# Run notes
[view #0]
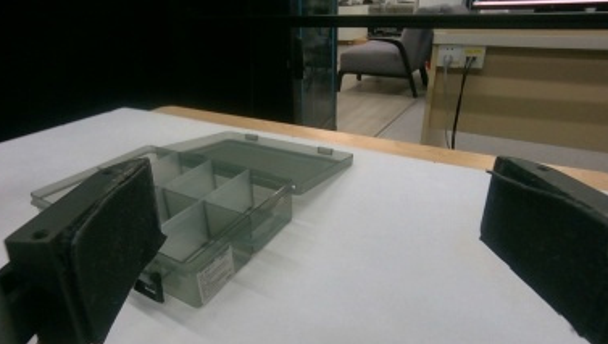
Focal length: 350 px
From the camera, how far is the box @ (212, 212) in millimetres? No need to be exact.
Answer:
about 283 mm
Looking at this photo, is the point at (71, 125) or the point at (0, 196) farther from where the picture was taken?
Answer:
the point at (71, 125)
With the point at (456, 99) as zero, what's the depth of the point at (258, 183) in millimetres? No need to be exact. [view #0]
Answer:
about -1167 mm
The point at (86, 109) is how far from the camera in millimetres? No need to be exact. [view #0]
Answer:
about 866 mm
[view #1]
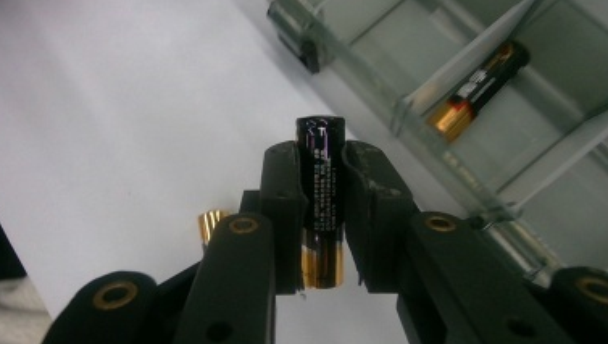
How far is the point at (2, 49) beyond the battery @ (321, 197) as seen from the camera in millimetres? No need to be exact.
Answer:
about 106 mm
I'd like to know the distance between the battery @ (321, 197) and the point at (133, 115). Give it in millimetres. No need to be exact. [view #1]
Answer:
about 132 mm
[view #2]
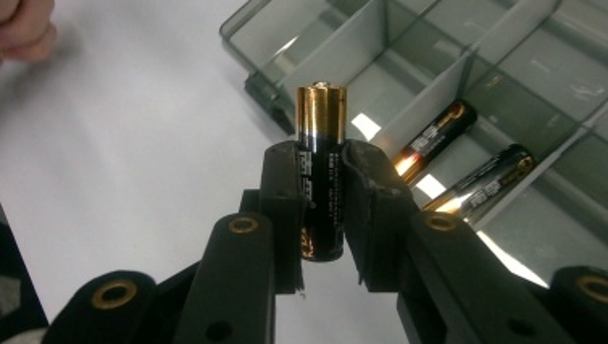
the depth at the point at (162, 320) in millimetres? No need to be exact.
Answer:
about 60 mm
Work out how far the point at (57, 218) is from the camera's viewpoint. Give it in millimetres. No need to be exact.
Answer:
about 218 mm
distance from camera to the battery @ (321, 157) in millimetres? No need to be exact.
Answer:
about 88 mm
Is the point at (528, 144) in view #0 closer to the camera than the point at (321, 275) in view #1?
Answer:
no
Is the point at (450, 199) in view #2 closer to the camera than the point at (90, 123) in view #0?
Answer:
yes
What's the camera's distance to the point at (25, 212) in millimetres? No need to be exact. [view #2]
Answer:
about 227 mm
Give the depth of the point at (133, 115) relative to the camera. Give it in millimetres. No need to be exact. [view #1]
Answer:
about 182 mm
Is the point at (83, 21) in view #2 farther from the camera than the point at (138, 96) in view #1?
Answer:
yes
